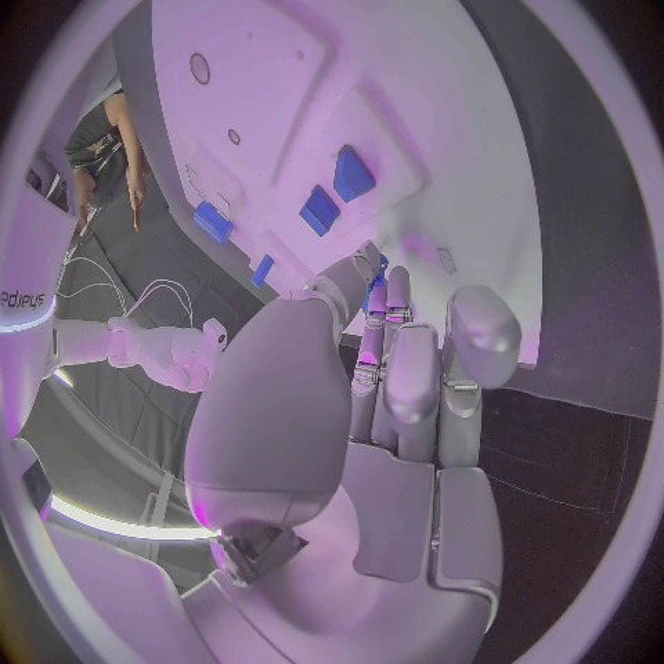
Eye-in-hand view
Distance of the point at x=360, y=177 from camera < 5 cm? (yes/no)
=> no
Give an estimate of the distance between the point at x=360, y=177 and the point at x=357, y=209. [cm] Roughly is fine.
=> 3 cm
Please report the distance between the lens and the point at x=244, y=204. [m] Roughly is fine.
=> 0.19 m
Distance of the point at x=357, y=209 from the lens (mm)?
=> 111 mm
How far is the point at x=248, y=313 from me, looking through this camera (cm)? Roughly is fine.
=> 117 cm
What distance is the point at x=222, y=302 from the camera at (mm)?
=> 1095 mm
